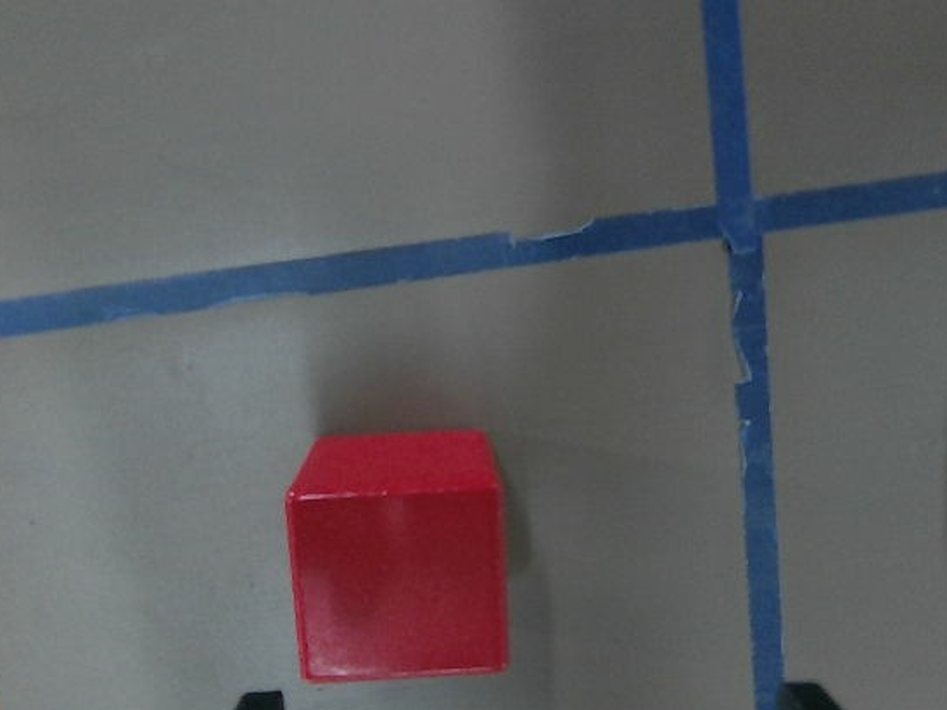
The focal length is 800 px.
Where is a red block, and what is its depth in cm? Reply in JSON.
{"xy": [394, 513], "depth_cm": 18.1}
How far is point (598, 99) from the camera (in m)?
0.212
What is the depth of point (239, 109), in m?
0.208
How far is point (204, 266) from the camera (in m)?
0.217
